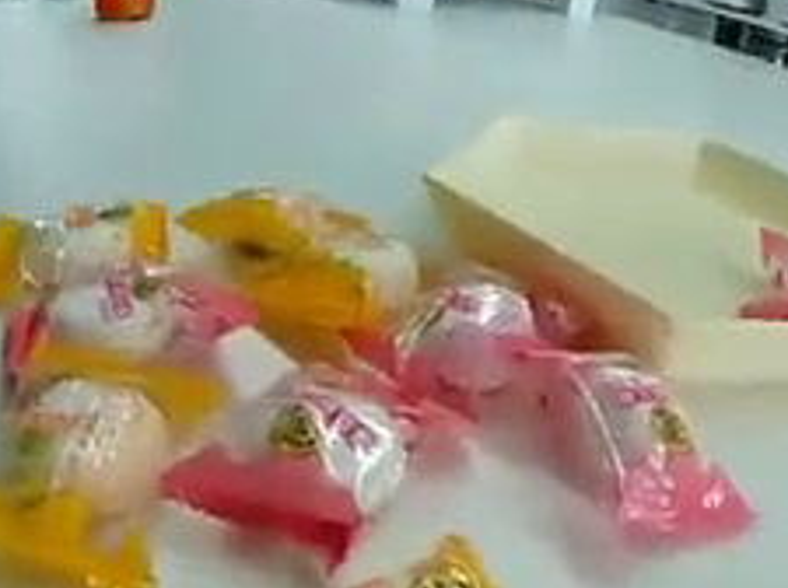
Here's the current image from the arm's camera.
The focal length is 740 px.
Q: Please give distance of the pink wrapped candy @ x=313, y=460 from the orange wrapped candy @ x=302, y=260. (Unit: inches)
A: 3.8
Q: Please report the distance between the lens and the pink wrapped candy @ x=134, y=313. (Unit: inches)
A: 7.5
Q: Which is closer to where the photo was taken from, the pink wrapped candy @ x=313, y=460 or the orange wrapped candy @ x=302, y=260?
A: pink wrapped candy
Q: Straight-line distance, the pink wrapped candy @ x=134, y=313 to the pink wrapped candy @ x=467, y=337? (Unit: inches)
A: 3.5
